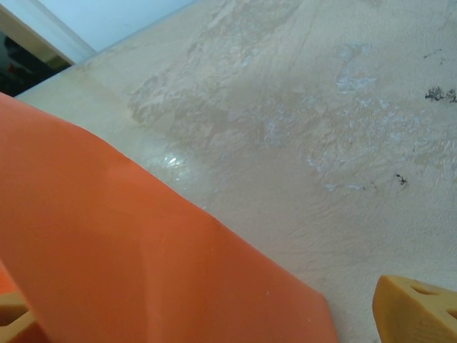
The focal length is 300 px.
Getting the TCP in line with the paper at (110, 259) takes 3 centimetres to the left and 3 centimetres up.
